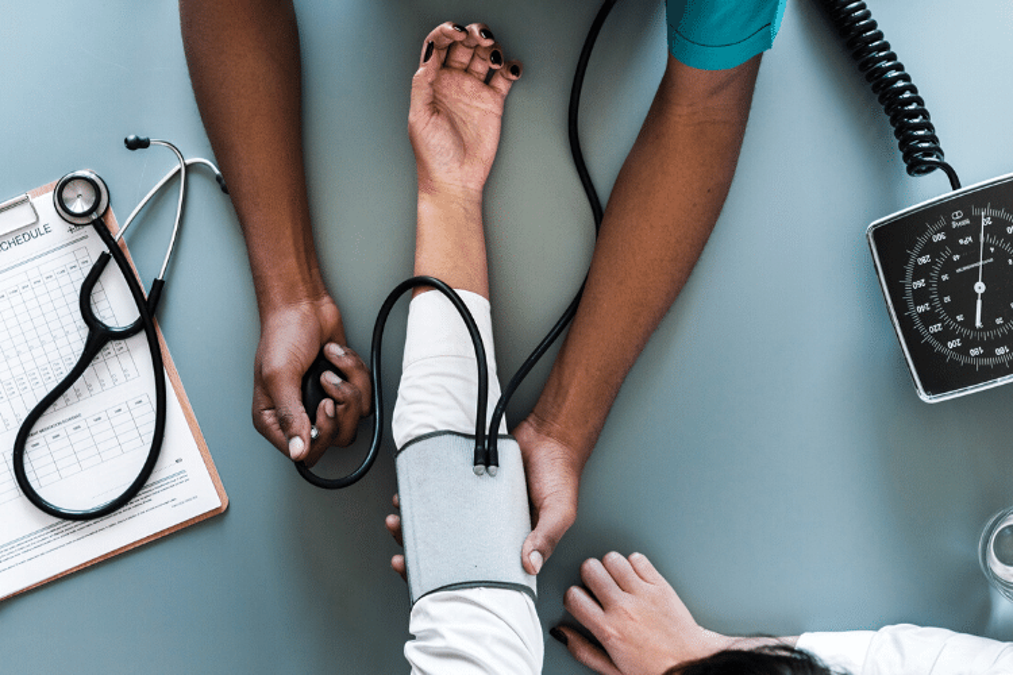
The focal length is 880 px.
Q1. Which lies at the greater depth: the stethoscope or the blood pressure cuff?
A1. The stethoscope

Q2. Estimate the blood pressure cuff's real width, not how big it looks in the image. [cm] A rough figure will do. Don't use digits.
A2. Twelve centimetres

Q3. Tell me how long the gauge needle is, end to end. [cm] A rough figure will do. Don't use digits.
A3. Ten centimetres

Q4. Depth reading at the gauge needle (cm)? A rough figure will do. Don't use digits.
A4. Seventy-six centimetres

